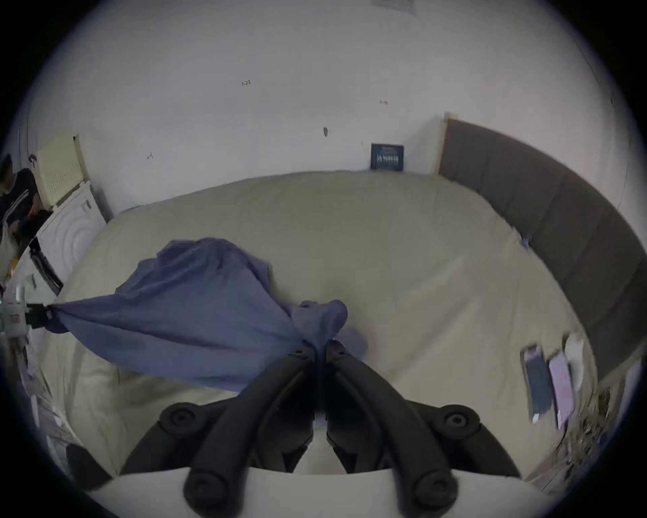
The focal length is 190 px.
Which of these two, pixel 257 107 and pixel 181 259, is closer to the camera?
pixel 181 259

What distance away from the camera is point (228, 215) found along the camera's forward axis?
1.750 feet

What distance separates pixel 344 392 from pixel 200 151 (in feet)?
3.544

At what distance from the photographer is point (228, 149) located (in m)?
0.745

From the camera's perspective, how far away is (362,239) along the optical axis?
1.361ft

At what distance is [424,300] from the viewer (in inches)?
11.45

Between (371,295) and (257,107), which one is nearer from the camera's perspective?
(371,295)

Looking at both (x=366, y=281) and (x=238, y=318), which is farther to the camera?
(x=366, y=281)

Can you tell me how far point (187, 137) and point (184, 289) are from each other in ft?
2.849

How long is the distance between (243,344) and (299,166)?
2.766ft

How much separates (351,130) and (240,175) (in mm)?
580

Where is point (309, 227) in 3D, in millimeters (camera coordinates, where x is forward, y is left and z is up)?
(457, 34, 77)

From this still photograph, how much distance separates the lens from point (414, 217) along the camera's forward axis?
1.547 ft

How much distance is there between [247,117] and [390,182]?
2.255 ft

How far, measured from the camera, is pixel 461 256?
1.151 ft

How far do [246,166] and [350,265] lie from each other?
2.565 ft

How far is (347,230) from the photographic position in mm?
442

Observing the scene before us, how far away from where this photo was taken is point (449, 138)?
2.141 ft

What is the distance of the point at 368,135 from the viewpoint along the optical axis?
2.517ft

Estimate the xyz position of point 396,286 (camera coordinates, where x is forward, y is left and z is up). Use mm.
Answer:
(317, -126, -46)

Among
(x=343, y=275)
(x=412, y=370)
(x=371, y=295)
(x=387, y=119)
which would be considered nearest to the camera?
(x=412, y=370)

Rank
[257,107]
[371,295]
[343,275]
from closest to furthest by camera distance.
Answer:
1. [371,295]
2. [343,275]
3. [257,107]

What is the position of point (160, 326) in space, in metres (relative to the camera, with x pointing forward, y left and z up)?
(0.221, 0.260, -0.106)
